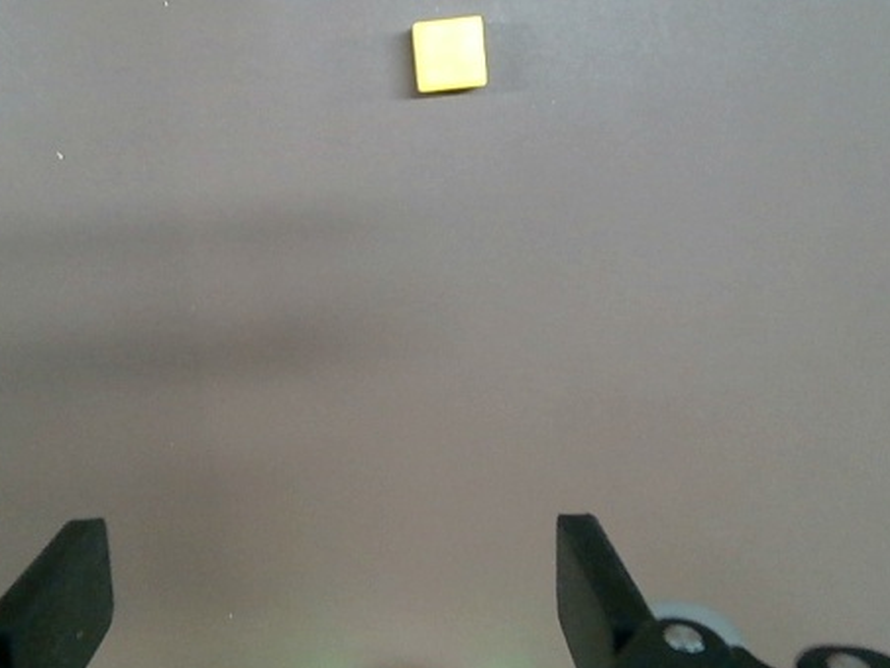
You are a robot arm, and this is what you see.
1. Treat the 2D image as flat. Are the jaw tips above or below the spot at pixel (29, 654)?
In the 2D image, the jaw tips are above the spot at pixel (29, 654).
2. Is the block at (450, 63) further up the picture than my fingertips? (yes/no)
Yes.
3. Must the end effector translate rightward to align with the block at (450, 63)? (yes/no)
Yes.
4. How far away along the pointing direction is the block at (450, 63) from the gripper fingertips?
Looks like 0.414 meters.
